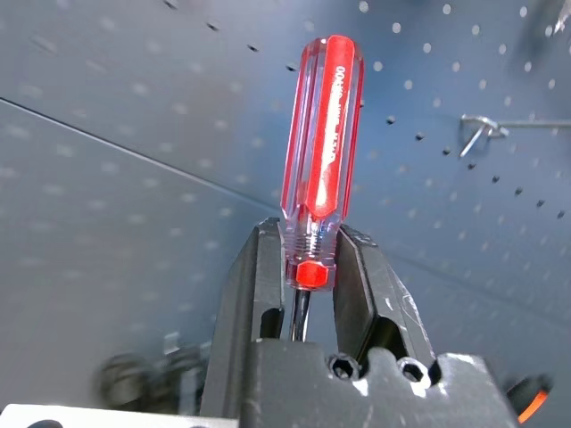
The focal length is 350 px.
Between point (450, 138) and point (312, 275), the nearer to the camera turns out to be point (312, 275).
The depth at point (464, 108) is 23 cm.
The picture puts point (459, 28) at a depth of 22 cm.
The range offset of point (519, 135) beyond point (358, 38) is 4 cm.
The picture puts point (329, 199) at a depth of 11 cm.
